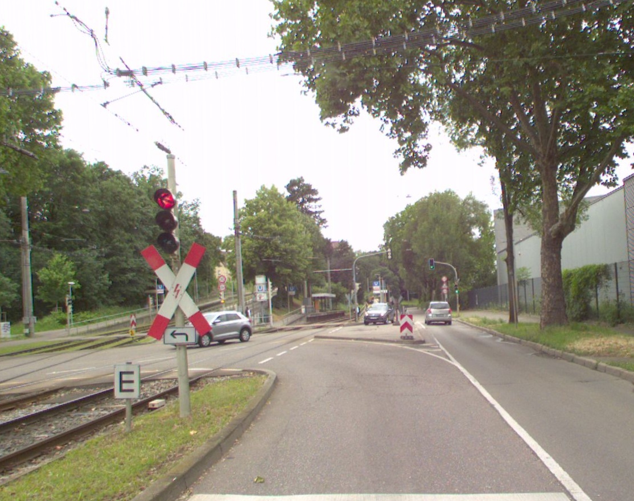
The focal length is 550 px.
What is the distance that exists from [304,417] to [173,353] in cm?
1667

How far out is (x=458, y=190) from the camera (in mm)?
74605

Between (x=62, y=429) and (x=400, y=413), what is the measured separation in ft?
16.7

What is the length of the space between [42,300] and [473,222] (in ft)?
162

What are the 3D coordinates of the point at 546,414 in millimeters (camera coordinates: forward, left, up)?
(6974, -3121, -2193)

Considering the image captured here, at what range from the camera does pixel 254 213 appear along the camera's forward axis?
6141 centimetres

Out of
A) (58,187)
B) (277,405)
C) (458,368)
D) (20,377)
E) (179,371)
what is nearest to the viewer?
(277,405)

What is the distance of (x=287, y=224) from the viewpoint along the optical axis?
61.3 metres

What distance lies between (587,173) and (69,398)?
15.0 m

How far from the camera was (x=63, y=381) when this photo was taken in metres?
14.6

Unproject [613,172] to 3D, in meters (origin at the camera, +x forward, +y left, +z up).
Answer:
(17.68, -10.03, 2.61)

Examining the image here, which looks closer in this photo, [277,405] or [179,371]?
[277,405]

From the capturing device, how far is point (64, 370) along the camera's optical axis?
18018 mm

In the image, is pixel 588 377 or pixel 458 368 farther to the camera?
pixel 458 368

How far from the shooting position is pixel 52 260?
57.0m

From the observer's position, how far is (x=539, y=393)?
339 inches

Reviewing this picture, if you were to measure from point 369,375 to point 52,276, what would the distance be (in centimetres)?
5118

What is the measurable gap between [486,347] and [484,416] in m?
11.8

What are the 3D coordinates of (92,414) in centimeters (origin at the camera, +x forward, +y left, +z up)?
(981, 374, -279)

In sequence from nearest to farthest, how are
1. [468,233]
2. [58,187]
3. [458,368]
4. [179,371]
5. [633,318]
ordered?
[458,368]
[179,371]
[633,318]
[58,187]
[468,233]

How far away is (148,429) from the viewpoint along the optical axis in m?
6.83

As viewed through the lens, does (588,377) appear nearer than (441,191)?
Yes

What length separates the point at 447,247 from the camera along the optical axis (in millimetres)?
64989
